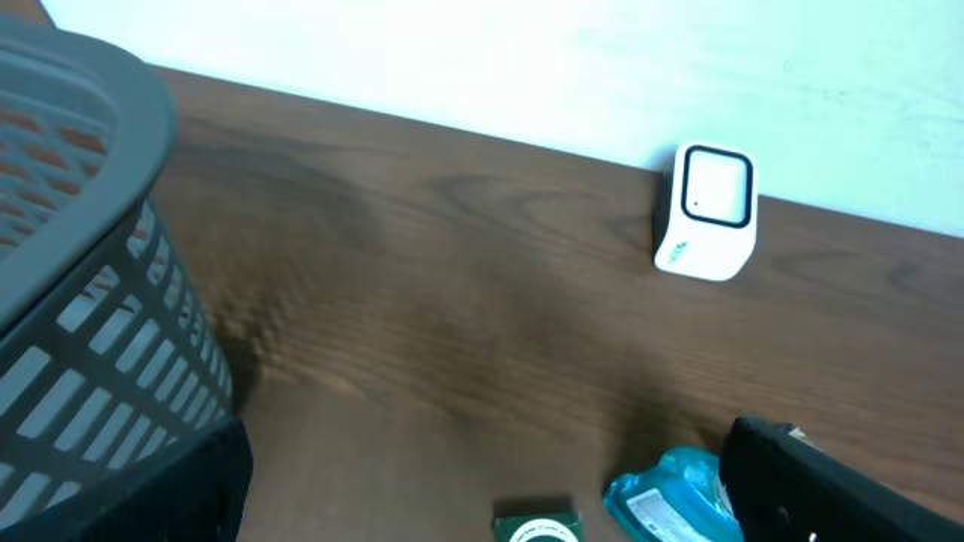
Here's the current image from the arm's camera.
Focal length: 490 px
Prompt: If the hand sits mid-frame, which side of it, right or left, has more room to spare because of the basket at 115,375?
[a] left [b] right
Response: [b]

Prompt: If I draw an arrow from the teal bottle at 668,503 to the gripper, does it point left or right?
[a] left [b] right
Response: [a]

